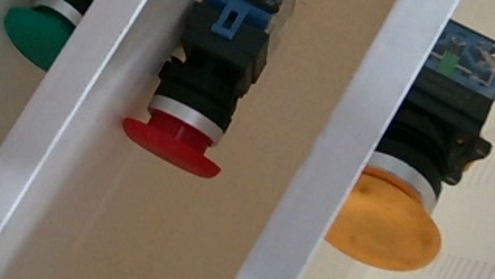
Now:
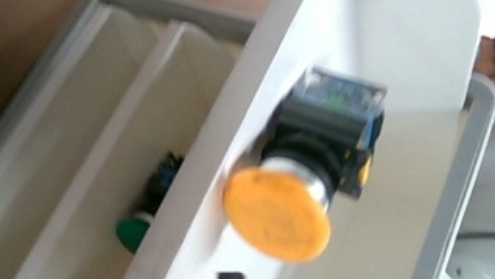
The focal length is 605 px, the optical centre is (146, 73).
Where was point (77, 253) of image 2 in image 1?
out of view
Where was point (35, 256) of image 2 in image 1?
out of view
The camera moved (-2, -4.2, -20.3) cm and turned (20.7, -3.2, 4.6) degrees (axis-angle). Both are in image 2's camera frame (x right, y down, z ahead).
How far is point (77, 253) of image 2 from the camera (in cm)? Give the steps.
Match in image 1: out of view, so can't triangulate
Depth ~ 39.8 cm
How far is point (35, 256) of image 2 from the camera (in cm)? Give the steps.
Match in image 1: out of view, so can't triangulate
Depth ~ 36.1 cm
